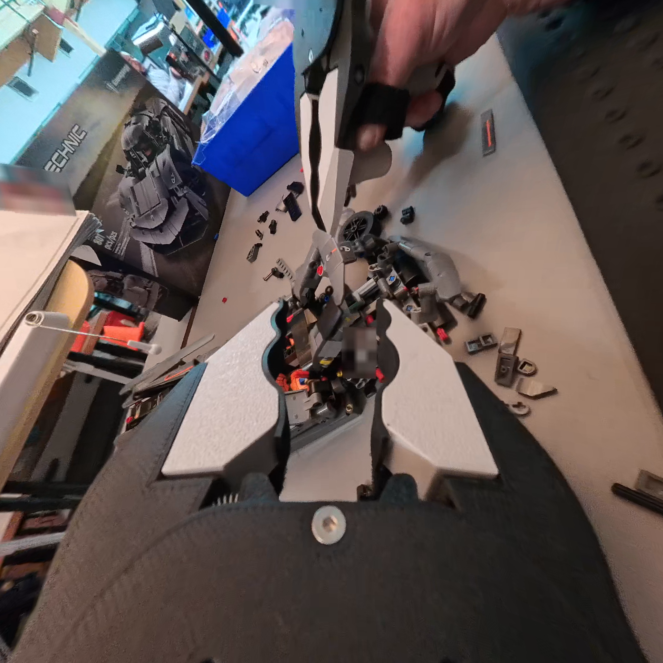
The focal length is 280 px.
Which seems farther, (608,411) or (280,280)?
(280,280)

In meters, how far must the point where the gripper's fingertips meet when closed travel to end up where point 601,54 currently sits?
0.22

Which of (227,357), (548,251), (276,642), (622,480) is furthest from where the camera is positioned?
(548,251)

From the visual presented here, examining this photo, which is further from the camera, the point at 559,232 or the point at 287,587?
the point at 559,232

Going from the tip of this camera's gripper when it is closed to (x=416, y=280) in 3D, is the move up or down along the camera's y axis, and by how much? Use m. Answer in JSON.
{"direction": "up", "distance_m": 0.022}

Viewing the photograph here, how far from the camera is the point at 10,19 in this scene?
161.18 inches

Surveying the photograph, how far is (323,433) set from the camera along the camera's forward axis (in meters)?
0.21

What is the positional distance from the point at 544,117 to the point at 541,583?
259mm

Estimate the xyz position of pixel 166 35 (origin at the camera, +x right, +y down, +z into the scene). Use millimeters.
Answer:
(-1293, -2327, 2186)

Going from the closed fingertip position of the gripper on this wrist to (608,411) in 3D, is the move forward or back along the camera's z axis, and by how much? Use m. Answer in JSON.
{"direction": "back", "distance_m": 0.026}

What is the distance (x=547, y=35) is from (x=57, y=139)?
0.57 m

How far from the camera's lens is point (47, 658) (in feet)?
0.13

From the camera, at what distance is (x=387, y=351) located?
0.10m

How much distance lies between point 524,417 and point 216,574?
15.5 centimetres

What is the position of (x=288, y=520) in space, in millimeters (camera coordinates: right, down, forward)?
(-8, 34, 50)

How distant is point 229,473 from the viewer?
0.06 meters

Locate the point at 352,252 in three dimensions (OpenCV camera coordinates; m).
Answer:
(0.014, -0.052, 0.185)

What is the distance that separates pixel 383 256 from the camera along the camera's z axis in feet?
0.72

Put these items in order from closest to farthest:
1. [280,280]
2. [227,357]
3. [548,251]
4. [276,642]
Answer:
1. [276,642]
2. [227,357]
3. [548,251]
4. [280,280]

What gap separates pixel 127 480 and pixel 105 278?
19.19 inches

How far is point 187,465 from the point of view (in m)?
0.06

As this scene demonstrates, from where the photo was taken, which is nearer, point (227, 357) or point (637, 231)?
point (227, 357)

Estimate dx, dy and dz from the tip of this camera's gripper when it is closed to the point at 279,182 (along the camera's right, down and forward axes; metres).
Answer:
(-0.086, -0.231, 0.310)

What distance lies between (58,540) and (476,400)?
364 millimetres

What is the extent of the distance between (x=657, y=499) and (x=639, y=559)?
24 millimetres

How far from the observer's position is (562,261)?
0.520 feet

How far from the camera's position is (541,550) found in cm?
4.9
